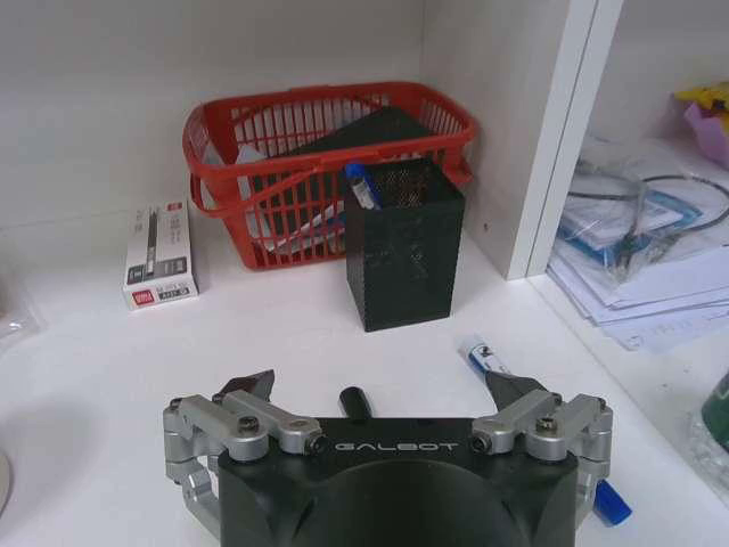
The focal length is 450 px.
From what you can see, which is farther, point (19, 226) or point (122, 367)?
point (19, 226)

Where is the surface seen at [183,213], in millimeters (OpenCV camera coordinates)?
(-178, -63, 450)

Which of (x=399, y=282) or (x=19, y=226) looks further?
(x=19, y=226)

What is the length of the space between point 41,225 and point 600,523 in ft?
1.878

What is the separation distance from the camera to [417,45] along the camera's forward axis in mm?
471

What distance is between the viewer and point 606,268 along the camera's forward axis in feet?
1.218

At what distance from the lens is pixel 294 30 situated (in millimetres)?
434

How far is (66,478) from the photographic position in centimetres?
26.0

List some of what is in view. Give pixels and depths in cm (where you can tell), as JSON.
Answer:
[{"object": "black mesh pen holder", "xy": [404, 256]}, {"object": "small white box", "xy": [161, 256], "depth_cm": 39.4}, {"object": "red basket", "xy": [320, 149]}, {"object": "blue pen", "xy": [489, 359], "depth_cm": 30.3}]

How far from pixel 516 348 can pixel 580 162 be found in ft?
0.904

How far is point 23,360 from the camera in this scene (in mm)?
333

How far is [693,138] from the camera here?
61.1 cm

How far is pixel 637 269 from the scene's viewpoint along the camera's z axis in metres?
0.373

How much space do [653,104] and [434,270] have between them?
498 millimetres

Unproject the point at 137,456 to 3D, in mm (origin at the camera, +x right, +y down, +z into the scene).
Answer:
(-136, 111, 270)

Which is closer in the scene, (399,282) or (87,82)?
(399,282)

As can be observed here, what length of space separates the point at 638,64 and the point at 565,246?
0.334 meters

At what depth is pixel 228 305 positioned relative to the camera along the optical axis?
374 millimetres
